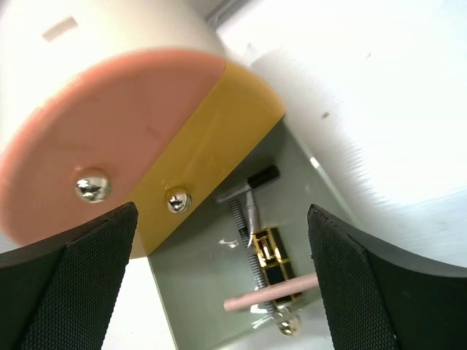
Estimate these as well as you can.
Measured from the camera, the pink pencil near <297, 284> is twenty-six centimetres away.
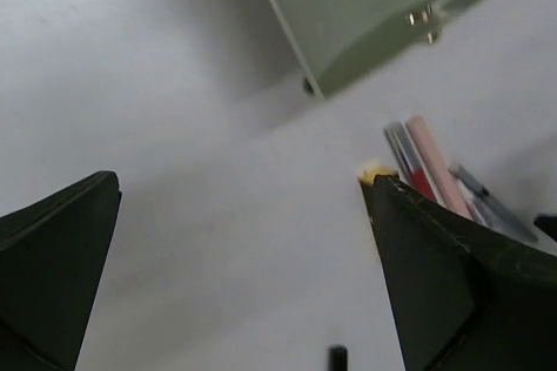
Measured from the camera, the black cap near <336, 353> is thirty-six centimetres away.
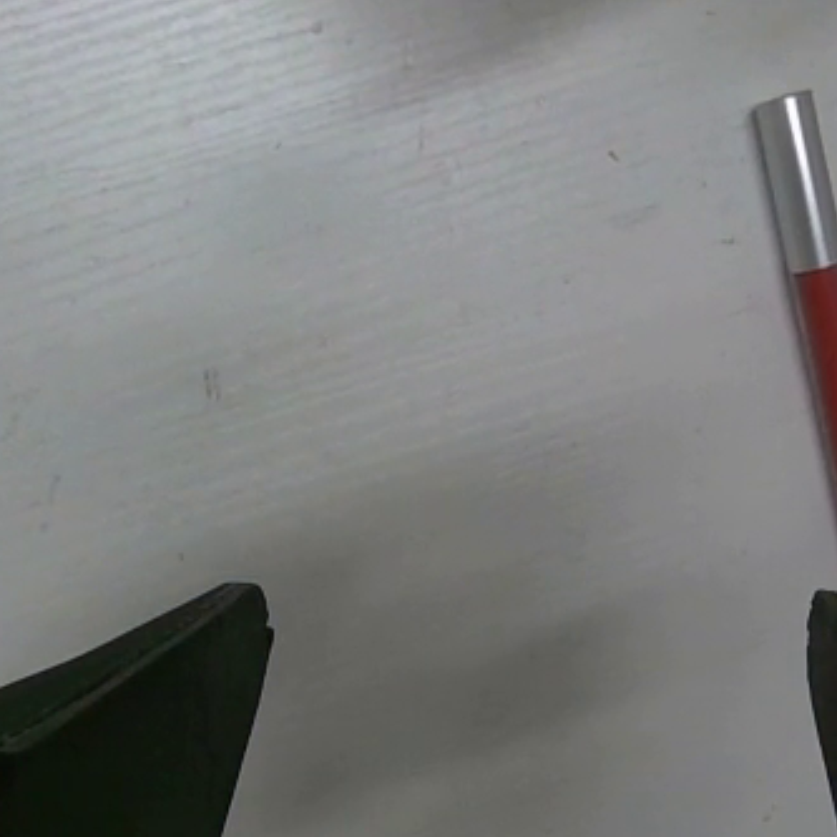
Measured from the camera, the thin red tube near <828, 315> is twenty-four centimetres away.
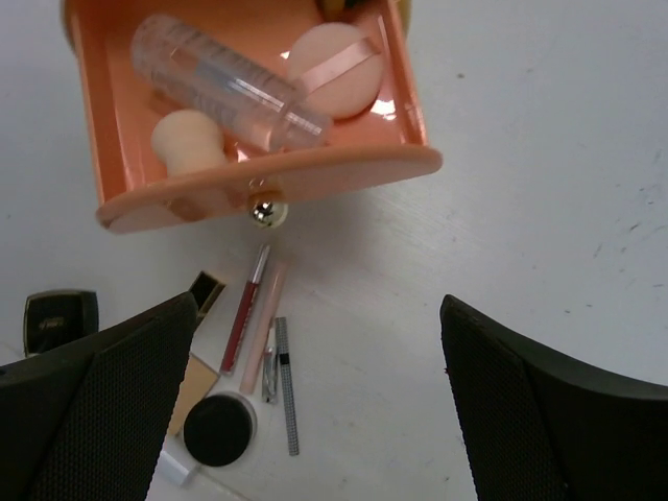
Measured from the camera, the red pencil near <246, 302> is forty centimetres away.
